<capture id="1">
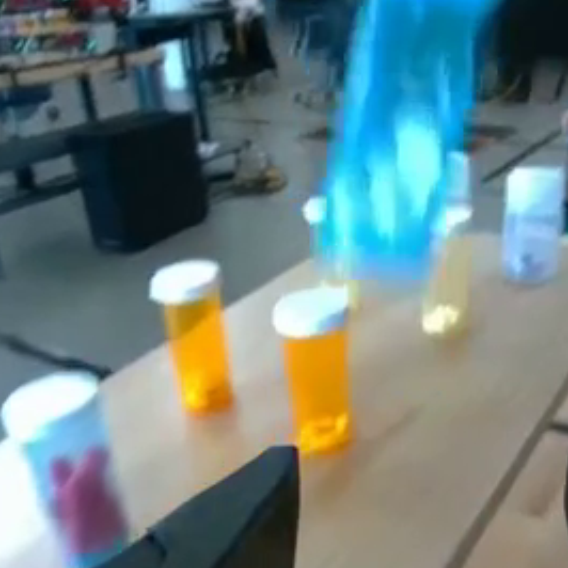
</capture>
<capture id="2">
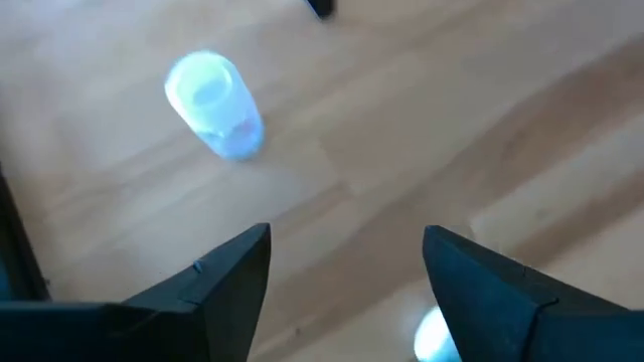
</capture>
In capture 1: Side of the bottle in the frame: right.
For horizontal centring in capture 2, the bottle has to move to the right.
